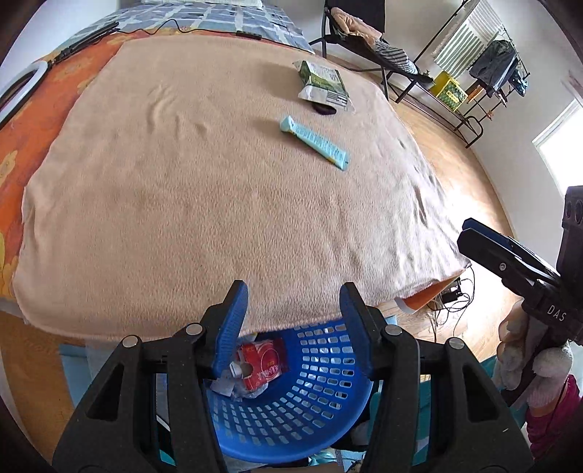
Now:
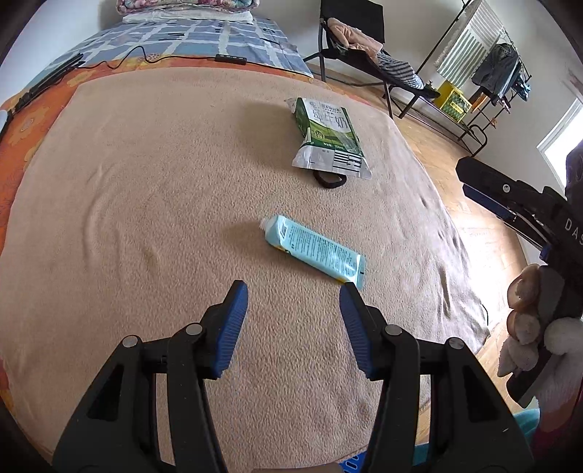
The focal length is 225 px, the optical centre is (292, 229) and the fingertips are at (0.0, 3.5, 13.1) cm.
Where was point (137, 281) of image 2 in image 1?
[190, 139]
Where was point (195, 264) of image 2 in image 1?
[233, 134]
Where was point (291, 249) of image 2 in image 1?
[297, 133]
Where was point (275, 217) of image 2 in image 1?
[286, 117]
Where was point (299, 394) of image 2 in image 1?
[301, 226]
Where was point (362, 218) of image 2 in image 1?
[348, 135]
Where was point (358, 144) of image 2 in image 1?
[346, 91]
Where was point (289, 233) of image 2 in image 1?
[295, 127]
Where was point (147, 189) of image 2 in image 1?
[197, 97]
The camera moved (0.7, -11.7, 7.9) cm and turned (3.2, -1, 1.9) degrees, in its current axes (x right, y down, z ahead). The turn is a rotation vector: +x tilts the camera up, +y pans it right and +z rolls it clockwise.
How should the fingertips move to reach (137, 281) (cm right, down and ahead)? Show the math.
Match in image 1: (190, 139)
Lens distortion: too large to triangulate
Estimated depth ≈ 13.2 cm
Right of the camera ≈ -11.3 cm
Down from the camera ≈ 3.8 cm
From the fingertips = (right, down, depth) − fingertips = (-11.3, 3.8, 13.2) − (0.0, 3.5, 13.1) = (-11.3, 0.3, 0.1) cm
Would closing now pinch that exact spot? no
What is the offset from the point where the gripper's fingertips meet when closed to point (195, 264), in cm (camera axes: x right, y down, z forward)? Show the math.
Match in image 1: (233, 134)
Lens distortion: too large to triangulate
Estimated depth ≈ 15.7 cm
Right of the camera ≈ -7.3 cm
Down from the camera ≈ 2.6 cm
From the fingertips = (right, down, depth) − fingertips = (-7.3, 2.6, 15.7) − (0.0, 3.5, 13.1) = (-7.3, -0.9, 2.6) cm
Would closing now pinch that exact spot? no
